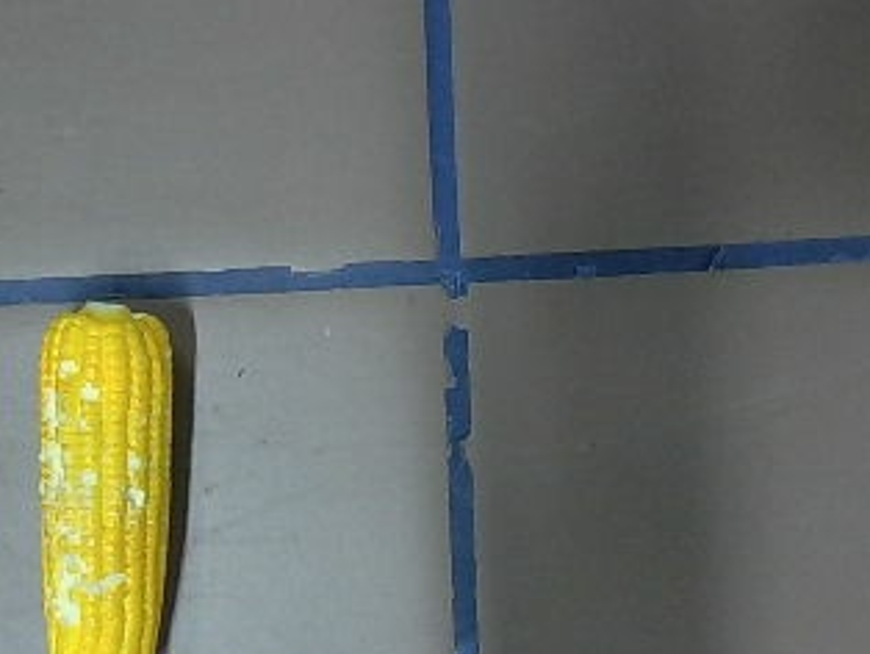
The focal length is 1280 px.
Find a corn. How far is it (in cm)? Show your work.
Pixel: (109, 358)
Edges: (42, 536), (167, 536)
Size in the image = 167 - 42 = 125 px
Real size ≈ 4.6 cm
Depth = focal length · real size / size in the image = 1280 · 4.6 / 125 = 47.1 cm
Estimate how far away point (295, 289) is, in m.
0.501
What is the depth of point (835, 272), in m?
0.498
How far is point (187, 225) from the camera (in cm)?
49.7
